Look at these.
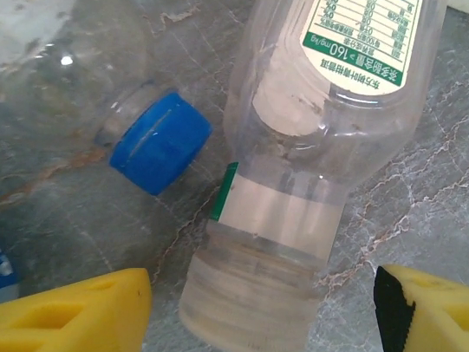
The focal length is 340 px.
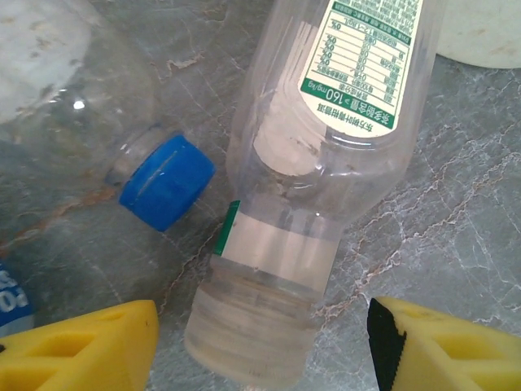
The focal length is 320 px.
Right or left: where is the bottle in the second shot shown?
left

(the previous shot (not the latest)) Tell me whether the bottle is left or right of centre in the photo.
left

